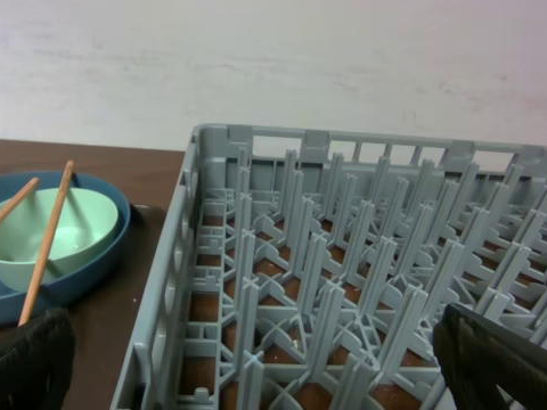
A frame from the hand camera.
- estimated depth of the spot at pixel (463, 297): 14.2 inches
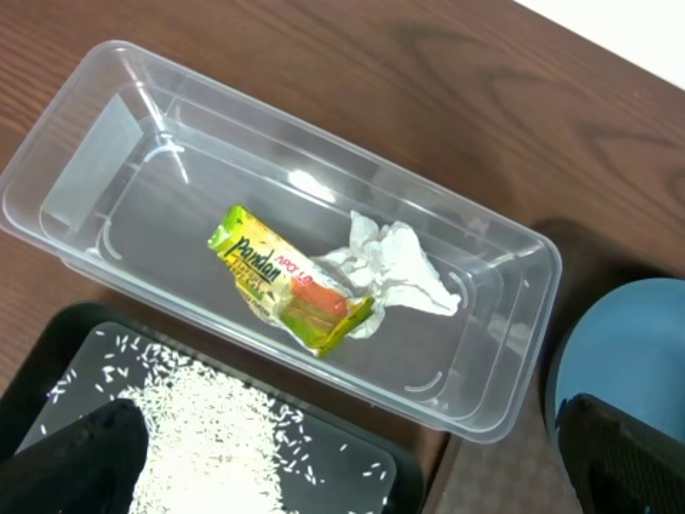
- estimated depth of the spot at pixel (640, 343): 15.1 inches
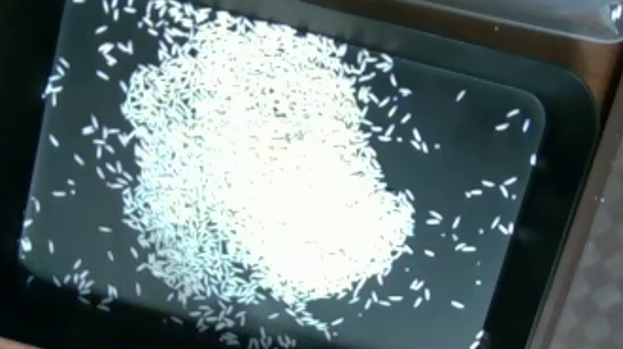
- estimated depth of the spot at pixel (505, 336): 12.0 inches
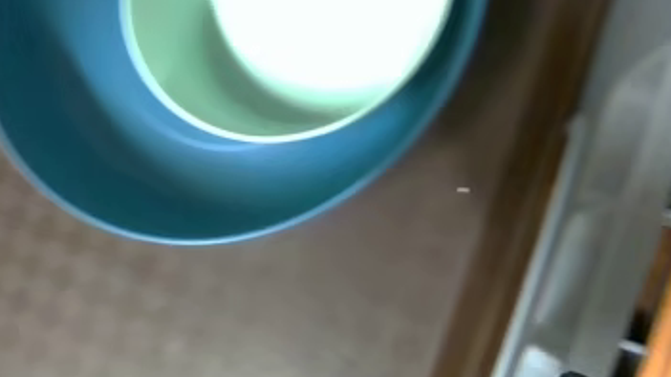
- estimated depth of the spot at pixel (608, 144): 7.3 inches
